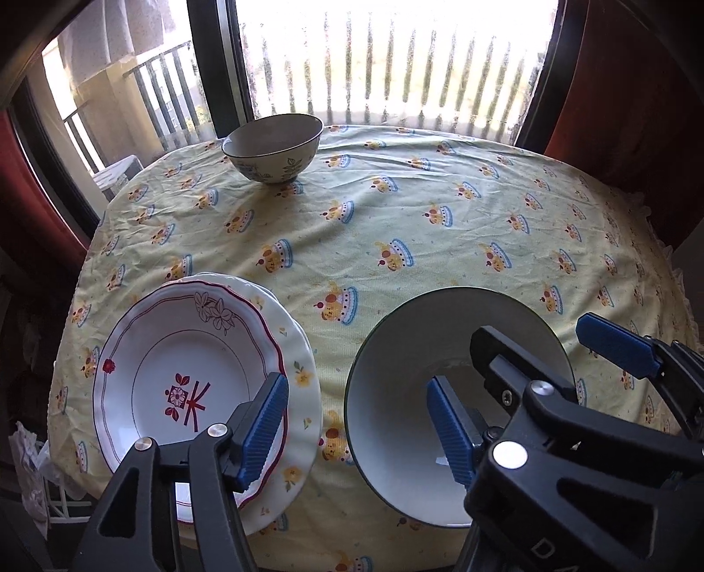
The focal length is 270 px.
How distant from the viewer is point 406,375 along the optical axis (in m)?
0.142

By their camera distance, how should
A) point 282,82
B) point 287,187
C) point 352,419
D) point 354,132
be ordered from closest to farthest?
point 352,419
point 287,187
point 354,132
point 282,82

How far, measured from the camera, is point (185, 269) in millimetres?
248

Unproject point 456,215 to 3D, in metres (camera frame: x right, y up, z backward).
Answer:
(0.120, 0.109, -0.292)

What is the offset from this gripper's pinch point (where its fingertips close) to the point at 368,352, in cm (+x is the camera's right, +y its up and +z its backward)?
(0.7, 1.2, -0.3)

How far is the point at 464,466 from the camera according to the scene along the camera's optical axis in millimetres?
66

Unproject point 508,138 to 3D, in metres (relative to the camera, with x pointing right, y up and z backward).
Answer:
(1.304, 1.433, -1.686)

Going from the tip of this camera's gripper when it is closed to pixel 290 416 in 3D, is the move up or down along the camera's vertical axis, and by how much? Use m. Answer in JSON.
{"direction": "down", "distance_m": 0.030}

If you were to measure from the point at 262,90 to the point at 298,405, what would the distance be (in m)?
2.180

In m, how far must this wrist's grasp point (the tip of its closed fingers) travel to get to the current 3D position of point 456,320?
0.064

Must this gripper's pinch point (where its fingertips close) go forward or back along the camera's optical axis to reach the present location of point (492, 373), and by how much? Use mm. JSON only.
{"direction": "back", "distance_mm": 48}

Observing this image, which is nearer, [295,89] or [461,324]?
[461,324]

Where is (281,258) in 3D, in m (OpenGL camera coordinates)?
(-0.070, 0.047, -0.251)

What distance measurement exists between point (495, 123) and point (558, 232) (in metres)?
2.083

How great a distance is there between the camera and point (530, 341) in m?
0.130

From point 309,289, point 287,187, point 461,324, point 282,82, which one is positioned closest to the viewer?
point 461,324

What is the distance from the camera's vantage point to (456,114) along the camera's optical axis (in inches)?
62.98

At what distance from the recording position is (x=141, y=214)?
0.298 metres

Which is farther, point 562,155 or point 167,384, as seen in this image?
point 562,155

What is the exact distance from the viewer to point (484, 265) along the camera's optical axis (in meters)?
0.258

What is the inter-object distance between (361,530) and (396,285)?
0.685 feet

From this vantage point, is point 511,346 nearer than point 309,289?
Yes

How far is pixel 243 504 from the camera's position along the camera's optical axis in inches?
4.63

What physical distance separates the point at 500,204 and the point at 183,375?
0.402 metres

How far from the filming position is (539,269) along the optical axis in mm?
259

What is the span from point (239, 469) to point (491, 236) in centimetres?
31.7

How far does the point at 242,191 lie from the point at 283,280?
0.166 m
